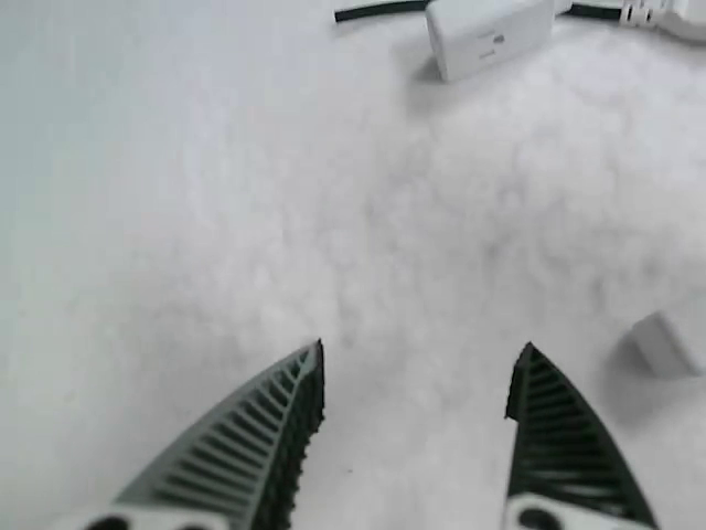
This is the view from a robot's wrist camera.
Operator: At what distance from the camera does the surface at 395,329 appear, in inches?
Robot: The camera is 6.9 inches from the surface at 395,329.
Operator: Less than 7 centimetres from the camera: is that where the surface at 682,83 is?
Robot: No.
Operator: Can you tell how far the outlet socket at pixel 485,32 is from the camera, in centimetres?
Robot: Roughly 18.1 centimetres from the viewpoint.
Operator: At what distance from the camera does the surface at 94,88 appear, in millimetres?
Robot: Approximately 233 millimetres.
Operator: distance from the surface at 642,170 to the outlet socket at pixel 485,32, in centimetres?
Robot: Around 7.2 centimetres, point to point.
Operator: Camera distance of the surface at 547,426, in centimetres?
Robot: About 9.9 centimetres.
